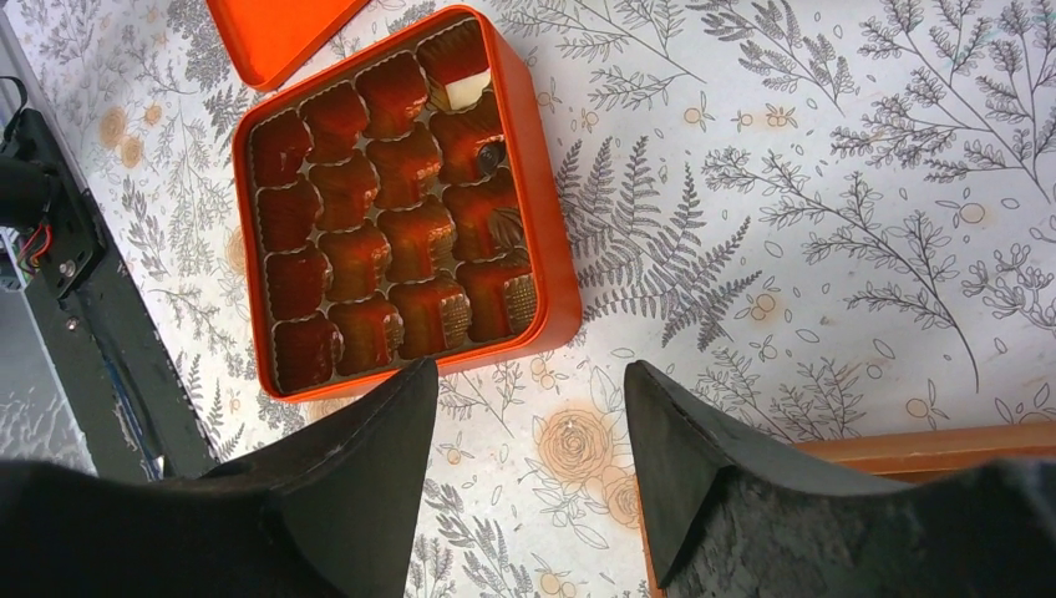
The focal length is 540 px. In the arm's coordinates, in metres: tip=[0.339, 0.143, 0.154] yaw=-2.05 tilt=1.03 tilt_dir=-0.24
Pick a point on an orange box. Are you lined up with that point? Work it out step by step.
Orange box: pixel (514, 161)
Spot straight below the gripper: (639, 368)
Error right in the picture ~ -0.046 m
Error up in the picture ~ 0.099 m
Picture right, in the arm's axes = (cos(yaw), sin(yaw)) = (cos(-2.05), sin(-2.05)) = (-0.461, -0.887)
Picture up, in the arm's axes = (-sin(yaw), cos(yaw)) = (0.887, -0.461)
Move = error right * picture right + error up * picture up = -0.046 * (-0.461, -0.887) + 0.099 * (0.887, -0.461) = (0.109, -0.005) m
Target = tip + move = (0.339, 0.143) + (0.109, -0.005) = (0.448, 0.138) m
Distance to move = sqrt(0.109**2 + (-0.005)**2) = 0.109 m
Lined up (within 0.02 m)? 0.109 >= 0.02, so no
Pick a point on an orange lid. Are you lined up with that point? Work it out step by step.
Orange lid: pixel (273, 30)
Spot straight below the gripper: (639, 368)
Error right in the picture ~ -0.273 m
Error up in the picture ~ 0.258 m
Picture right, in the arm's axes = (cos(yaw), sin(yaw)) = (cos(-2.05), sin(-2.05)) = (-0.461, -0.887)
Picture up, in the arm's axes = (-sin(yaw), cos(yaw)) = (0.887, -0.461)
Move = error right * picture right + error up * picture up = -0.273 * (-0.461, -0.887) + 0.258 * (0.887, -0.461) = (0.355, 0.123) m
Target = tip + move = (0.339, 0.143) + (0.355, 0.123) = (0.694, 0.266) m
Distance to move = sqrt(0.355**2 + 0.123**2) = 0.376 m
Lined up (within 0.02 m)? 0.376 >= 0.02, so no
